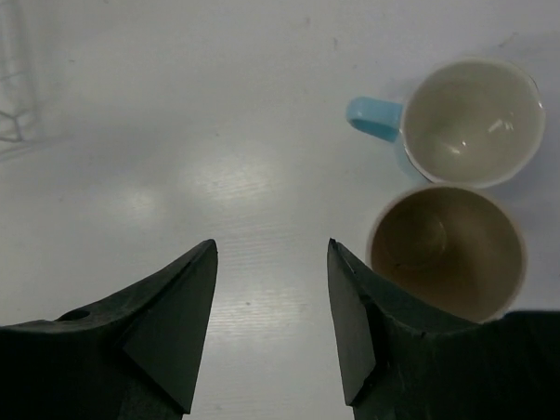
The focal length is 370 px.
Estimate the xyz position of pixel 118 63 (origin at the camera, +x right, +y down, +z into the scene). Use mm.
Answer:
(-178, -161, 397)

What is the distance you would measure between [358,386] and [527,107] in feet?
0.688

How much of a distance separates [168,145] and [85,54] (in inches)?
5.84

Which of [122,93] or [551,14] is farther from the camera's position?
[122,93]

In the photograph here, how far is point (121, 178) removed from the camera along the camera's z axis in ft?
1.305

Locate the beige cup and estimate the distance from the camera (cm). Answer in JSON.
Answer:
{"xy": [442, 249], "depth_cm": 32.6}

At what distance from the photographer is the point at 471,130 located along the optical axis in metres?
0.301

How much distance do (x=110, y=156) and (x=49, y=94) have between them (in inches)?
4.34

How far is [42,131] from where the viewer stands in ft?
1.375

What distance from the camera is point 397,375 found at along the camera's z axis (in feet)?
0.188

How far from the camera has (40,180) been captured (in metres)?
0.421

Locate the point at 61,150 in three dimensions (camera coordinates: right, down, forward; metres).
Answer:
(-0.249, -0.069, 0.414)

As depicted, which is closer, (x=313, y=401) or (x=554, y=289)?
(x=554, y=289)

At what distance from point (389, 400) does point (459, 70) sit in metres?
0.217

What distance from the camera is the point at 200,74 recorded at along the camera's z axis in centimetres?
37.6

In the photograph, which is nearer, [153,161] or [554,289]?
[554,289]

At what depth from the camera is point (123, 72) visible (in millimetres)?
395

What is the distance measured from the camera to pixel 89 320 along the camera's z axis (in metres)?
0.072
